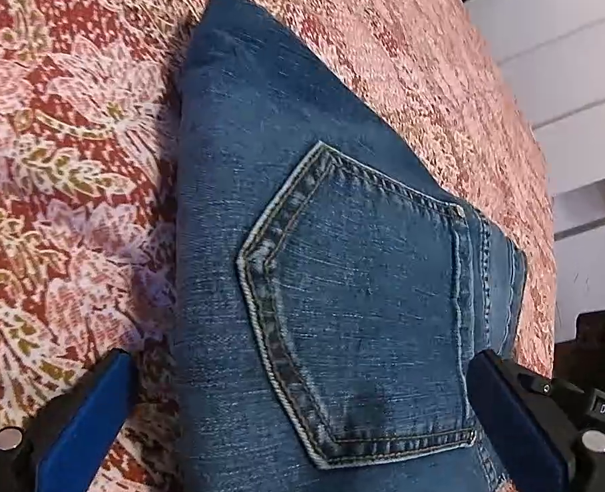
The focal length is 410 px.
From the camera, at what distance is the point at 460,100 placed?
487mm

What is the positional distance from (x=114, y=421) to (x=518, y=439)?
3.74 inches

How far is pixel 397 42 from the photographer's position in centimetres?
36.5

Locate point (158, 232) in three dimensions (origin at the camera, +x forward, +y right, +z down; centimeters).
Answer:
(11.6, -4.2, -0.4)

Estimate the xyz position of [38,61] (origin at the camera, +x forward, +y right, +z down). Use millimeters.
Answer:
(96, -80, -56)

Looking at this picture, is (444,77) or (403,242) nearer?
(403,242)

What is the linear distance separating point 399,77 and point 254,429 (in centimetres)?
31.3

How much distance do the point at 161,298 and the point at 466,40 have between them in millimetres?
990

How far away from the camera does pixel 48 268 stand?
87 millimetres

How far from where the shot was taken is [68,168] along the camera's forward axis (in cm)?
9.7

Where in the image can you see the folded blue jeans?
(334, 295)

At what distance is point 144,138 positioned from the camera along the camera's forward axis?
0.119 m

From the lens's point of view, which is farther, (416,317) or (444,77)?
(444,77)

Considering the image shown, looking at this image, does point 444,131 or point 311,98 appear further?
point 444,131

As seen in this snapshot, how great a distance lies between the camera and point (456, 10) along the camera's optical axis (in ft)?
3.112

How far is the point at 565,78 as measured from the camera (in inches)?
70.51

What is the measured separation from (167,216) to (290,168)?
0.136 ft

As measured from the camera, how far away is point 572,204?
7.897ft
